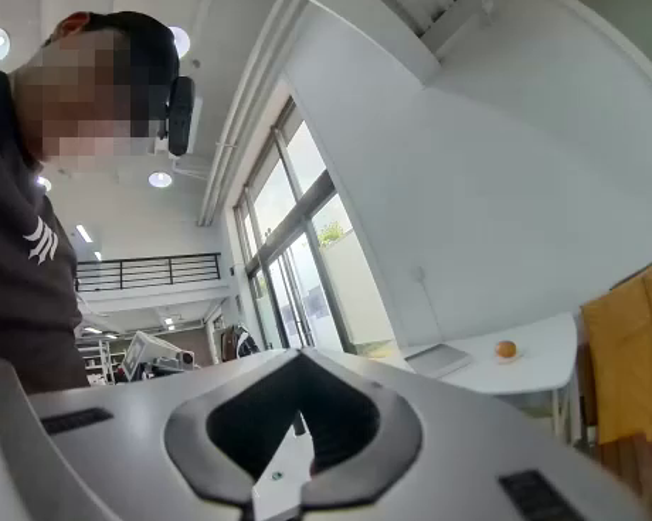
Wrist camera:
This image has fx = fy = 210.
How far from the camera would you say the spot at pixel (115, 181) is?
368.2 cm.
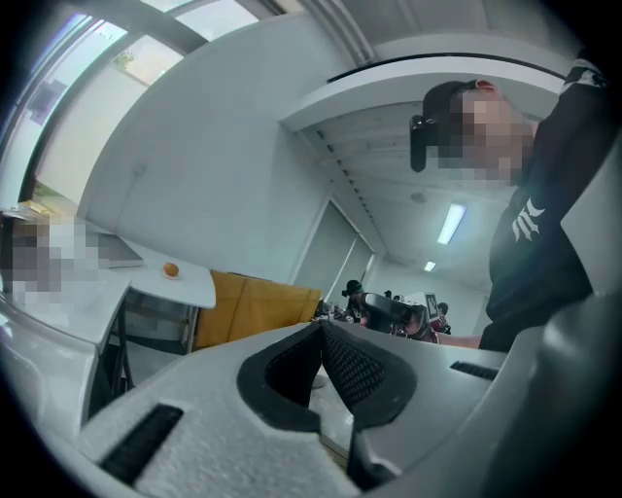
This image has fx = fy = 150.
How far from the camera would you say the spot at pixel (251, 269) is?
156.3 cm.
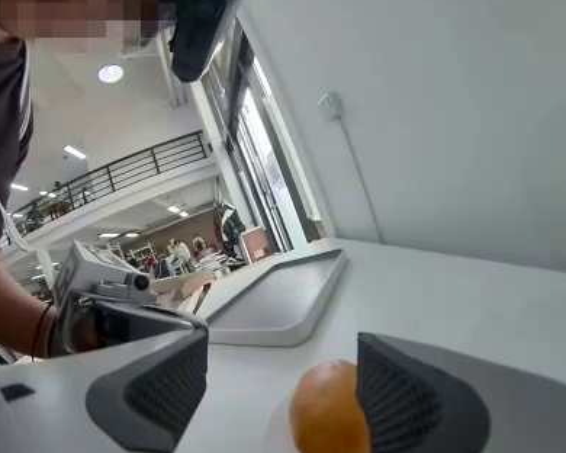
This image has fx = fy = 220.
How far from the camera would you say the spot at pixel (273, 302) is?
47.2 cm.
